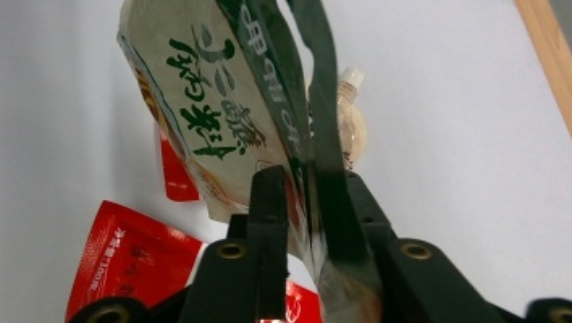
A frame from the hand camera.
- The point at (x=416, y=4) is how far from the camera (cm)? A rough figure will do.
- About 37 centimetres from the camera.
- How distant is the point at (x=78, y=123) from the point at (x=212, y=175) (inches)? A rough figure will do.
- 6 inches
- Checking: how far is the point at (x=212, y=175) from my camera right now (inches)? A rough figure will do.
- Around 6 inches.
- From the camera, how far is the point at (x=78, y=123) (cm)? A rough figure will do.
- Looks like 24 centimetres.
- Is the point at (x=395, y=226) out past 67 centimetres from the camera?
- No
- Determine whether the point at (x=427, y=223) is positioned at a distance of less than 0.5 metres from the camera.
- Yes
